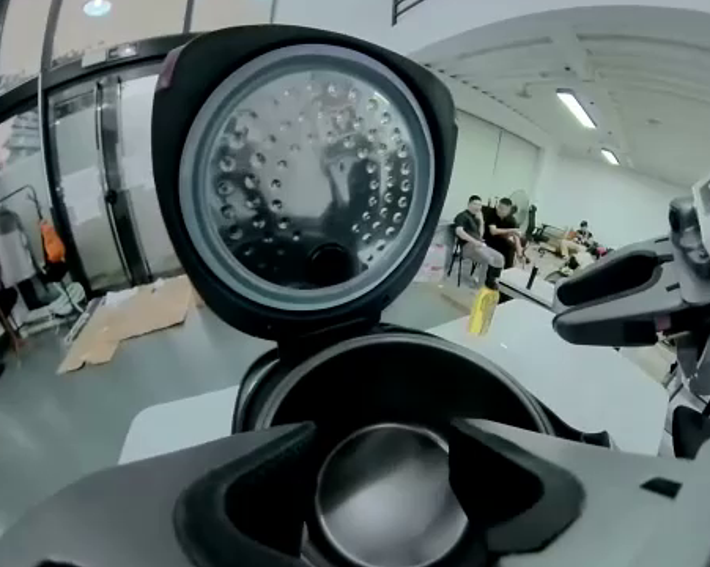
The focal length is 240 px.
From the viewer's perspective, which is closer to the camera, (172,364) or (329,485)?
(329,485)

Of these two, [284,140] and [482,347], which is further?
[482,347]

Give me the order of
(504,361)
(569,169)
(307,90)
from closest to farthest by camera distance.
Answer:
(307,90)
(504,361)
(569,169)

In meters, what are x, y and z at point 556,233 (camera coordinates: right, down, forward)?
(4.755, -1.308, 4.519)

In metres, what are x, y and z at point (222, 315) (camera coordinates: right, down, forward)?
(-0.114, 0.026, 0.193)

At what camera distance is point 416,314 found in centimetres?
211.6

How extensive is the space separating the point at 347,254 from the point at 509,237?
3538 millimetres

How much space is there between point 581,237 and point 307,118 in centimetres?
660.9

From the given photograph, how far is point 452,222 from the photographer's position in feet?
10.262

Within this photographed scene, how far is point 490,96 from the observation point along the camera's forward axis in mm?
3080

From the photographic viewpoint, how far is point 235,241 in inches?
7.34

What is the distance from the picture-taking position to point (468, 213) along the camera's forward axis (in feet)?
9.894

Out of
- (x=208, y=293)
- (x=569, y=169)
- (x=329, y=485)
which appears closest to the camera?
(x=208, y=293)

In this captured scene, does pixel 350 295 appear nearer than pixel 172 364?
Yes

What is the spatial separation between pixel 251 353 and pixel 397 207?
165.1 cm

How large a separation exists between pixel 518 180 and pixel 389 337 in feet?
19.019

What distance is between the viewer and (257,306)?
21.1 centimetres

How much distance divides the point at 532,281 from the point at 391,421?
166.3 cm

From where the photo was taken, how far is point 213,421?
1.120ft

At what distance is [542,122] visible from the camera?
3.334m

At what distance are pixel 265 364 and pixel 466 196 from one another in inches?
172.87

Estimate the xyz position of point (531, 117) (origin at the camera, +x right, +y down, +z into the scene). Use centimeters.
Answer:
(318.9, -325.2, 332.7)

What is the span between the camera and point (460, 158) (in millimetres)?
3436
